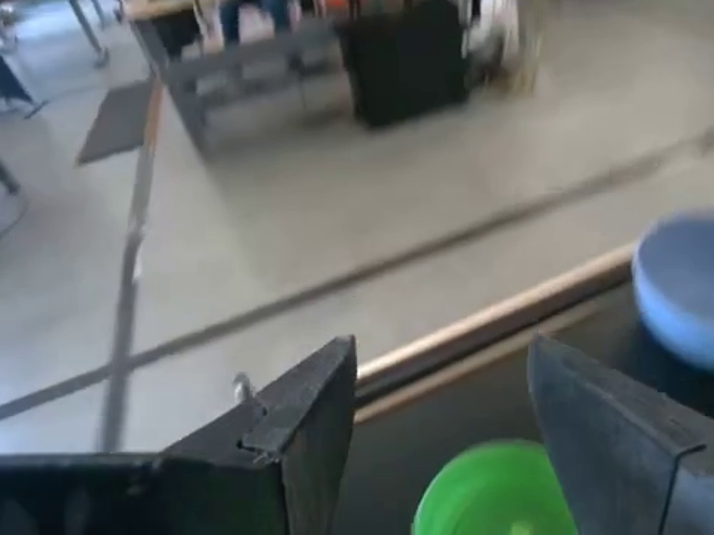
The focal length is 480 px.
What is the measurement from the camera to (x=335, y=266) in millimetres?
1954

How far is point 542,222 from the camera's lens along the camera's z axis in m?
1.874

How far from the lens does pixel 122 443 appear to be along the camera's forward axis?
5.138 ft

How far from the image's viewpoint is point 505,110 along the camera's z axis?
2.619 meters

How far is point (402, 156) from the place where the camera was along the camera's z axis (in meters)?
2.482

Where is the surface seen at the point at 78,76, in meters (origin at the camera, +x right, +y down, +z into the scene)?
(-2.370, -1.634, 4.325)

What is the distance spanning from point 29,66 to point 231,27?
9.002 ft

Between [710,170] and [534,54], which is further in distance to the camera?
[534,54]

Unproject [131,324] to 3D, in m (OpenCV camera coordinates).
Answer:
(-0.890, 0.229, 1.994)

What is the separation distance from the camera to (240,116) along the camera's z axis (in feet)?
10.864

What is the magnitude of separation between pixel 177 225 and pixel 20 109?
2.982 metres

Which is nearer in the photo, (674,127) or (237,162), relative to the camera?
(674,127)

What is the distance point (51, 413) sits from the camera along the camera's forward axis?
68.38 inches

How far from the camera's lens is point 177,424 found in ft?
5.153

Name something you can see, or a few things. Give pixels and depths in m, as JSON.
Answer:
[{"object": "green bowl", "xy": [493, 491], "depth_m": 0.318}]

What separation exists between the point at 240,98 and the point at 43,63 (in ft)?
8.052

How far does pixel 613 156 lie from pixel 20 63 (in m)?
4.596
